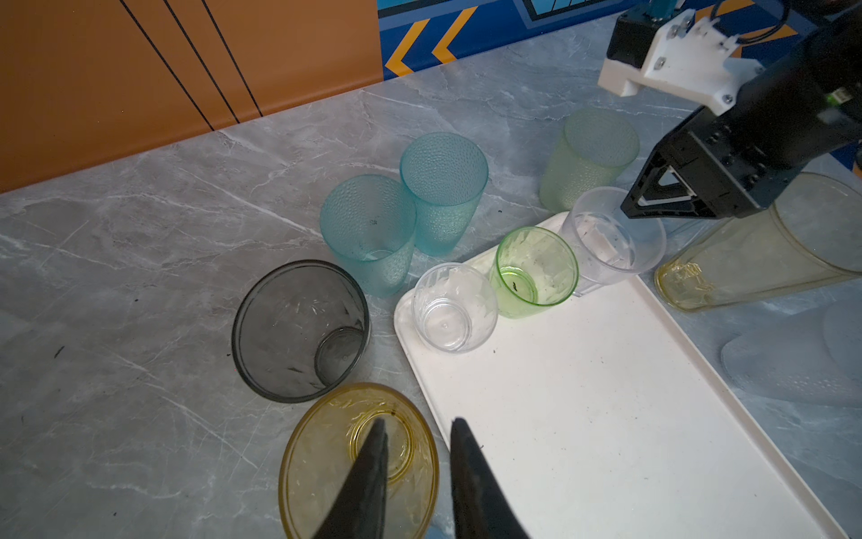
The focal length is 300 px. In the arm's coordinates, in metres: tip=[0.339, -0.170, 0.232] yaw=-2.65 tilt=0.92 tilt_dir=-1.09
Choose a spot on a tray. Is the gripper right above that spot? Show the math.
Tray: at (624, 446)
Where the gripper would land: (414, 432)
Offset right in the picture ≈ 0.203 m
Offset up in the picture ≈ -0.016 m
Picture right, in the arm's axes = (cos(yaw), sin(yaw)) = (cos(-2.65), sin(-2.65)) = (-0.882, -0.472)
Picture up, in the arm's axes = (-sin(yaw), cos(yaw)) = (0.472, -0.882)
Move = offset right · picture right + offset up · picture up = 0.203 · (-0.882, -0.472) + (-0.016) · (0.472, -0.882) = (-0.187, -0.082) m
Goal = tip + move = (0.339, -0.170) + (-0.187, -0.082) = (0.152, -0.252) m
Length of the move = √((-0.187)² + (-0.082)²) = 0.204 m
Lined up (within 0.02 m)? 0.204 ≥ 0.02, so no
